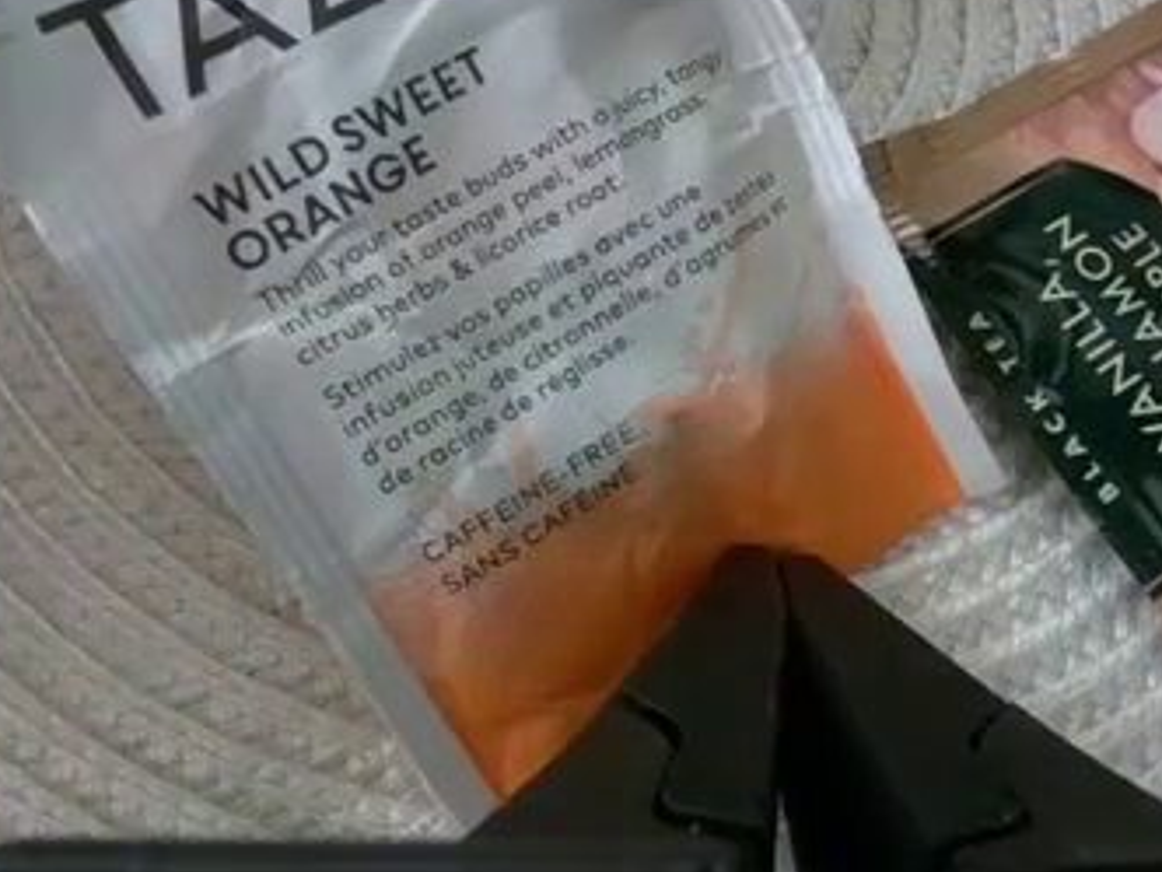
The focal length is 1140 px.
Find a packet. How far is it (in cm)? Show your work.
Location: (425, 159)
Edges: (165, 404), (781, 9)
Span in the image = sqrt((781 - 165)^2 + (404 - 9)^2) = 732 px
Physical span: about 5.8 cm
Distance = focal length * physical span / span in the image = 1140 * 5.8 / 732 = 9.0 cm
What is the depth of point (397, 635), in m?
0.086
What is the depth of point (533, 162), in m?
0.087
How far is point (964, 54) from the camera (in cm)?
11.8
